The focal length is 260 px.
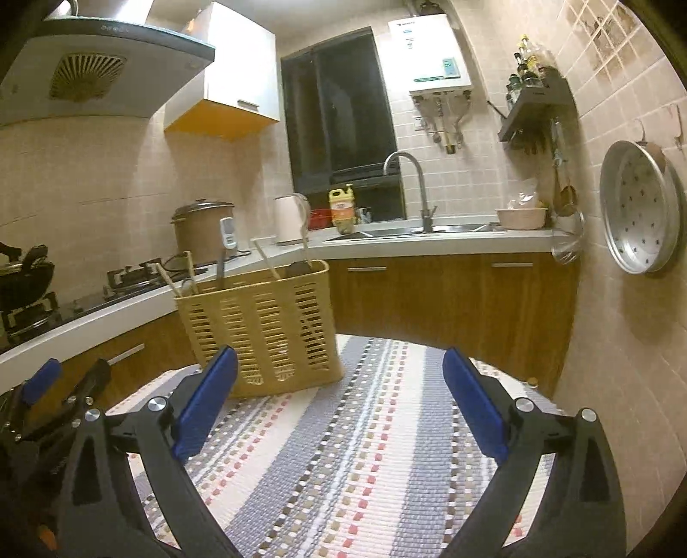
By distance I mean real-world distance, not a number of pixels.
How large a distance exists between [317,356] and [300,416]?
3.03 inches

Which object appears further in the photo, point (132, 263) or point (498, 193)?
point (498, 193)

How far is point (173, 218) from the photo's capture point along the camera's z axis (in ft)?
2.829

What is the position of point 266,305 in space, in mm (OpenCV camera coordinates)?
(-81, 28, 275)

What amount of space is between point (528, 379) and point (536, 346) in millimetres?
143

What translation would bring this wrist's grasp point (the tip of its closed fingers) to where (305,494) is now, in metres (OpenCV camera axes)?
(-0.031, 0.143, 0.035)

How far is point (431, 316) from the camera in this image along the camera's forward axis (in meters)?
0.871

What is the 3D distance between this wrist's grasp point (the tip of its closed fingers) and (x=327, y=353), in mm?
189

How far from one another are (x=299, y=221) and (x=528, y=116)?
3.490 ft

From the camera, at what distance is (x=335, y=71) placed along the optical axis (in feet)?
4.363

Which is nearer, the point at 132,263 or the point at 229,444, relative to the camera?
the point at 229,444

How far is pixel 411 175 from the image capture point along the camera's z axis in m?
1.296

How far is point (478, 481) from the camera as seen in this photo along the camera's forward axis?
150mm

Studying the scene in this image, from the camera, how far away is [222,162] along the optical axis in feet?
4.243

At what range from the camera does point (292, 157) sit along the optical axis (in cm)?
161.6

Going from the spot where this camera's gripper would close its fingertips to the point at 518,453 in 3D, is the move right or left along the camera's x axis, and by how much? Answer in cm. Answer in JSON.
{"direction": "right", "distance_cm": 4.4}

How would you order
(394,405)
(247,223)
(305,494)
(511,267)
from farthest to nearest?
(247,223) > (511,267) > (394,405) > (305,494)

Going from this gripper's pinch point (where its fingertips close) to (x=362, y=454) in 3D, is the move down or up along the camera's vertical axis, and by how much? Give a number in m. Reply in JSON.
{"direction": "down", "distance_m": 0.126}

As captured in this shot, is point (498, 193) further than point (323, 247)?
Yes

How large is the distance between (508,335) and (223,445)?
0.896m

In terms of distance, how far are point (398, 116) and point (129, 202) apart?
1.401m

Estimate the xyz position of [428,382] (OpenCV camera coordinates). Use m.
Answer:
(0.106, 0.126, 0.293)

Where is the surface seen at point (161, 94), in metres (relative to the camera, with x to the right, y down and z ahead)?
(-0.737, -0.756, 0.682)

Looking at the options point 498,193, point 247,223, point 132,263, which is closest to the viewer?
point 132,263

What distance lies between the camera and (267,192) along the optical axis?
140.7 cm

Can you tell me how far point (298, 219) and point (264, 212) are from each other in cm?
34.2

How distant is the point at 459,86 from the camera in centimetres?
93.9
